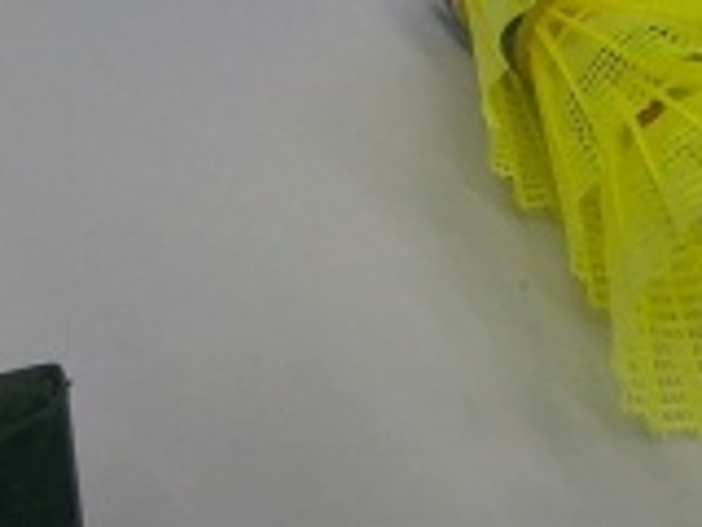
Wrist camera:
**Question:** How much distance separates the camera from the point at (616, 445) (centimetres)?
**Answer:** Maybe 15.7cm.

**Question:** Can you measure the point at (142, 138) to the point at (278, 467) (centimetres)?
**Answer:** Somewhere around 7.8cm.

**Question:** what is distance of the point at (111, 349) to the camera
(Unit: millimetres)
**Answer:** Somewhere near 154mm.

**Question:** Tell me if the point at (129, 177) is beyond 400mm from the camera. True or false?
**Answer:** False

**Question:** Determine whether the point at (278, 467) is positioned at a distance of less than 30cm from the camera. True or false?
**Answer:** True

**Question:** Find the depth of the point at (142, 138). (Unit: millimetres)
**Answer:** About 191mm from the camera.

